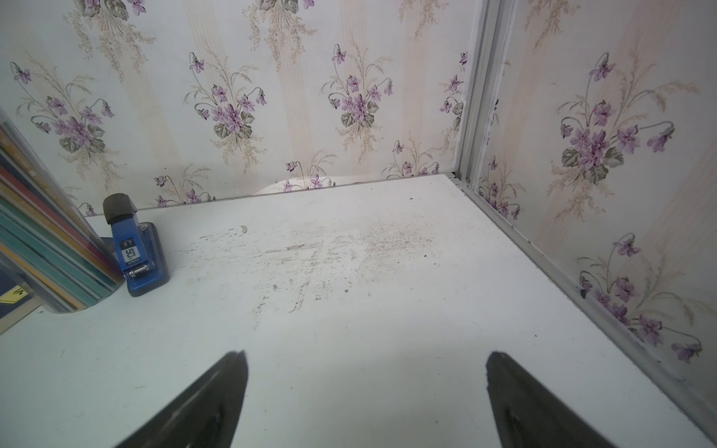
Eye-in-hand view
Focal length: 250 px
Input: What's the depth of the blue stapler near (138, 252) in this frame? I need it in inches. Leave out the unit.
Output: 10.9
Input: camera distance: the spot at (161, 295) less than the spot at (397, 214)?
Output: Yes
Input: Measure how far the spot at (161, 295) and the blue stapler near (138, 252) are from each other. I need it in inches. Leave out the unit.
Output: 2.0
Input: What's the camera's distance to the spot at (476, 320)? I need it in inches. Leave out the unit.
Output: 9.3
